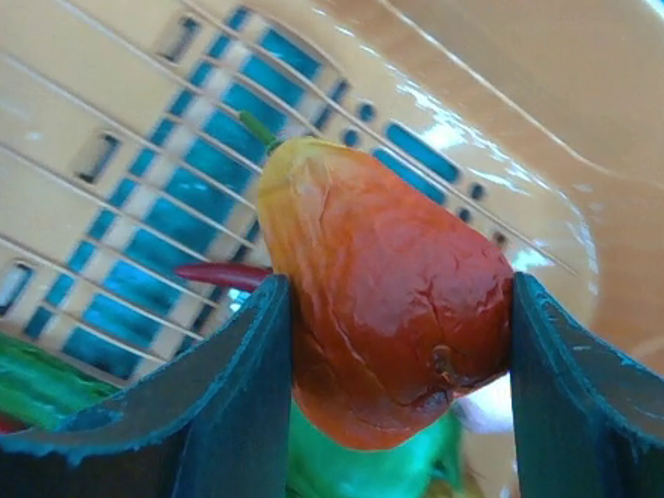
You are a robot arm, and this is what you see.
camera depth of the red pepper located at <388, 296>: 13 cm
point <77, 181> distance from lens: 29 cm
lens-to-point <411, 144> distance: 34 cm
